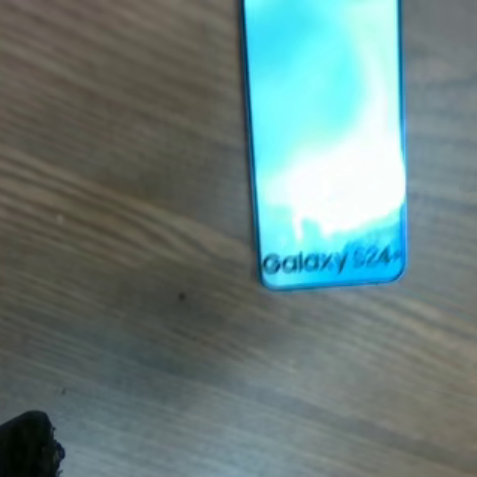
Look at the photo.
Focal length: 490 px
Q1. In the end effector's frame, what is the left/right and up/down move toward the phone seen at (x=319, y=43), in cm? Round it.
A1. right 1, up 7

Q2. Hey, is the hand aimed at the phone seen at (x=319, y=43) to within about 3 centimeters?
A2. No

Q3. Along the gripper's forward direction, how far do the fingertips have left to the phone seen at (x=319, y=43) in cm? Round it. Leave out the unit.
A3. 18

